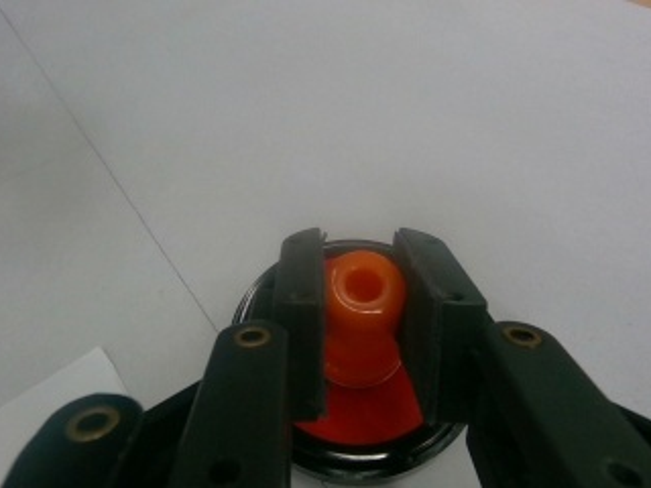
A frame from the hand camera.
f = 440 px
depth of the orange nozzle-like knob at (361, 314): 0.091 m
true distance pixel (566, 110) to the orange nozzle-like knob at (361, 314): 0.162 m
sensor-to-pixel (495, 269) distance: 0.143 m
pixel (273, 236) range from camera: 0.156 m
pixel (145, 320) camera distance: 0.137 m
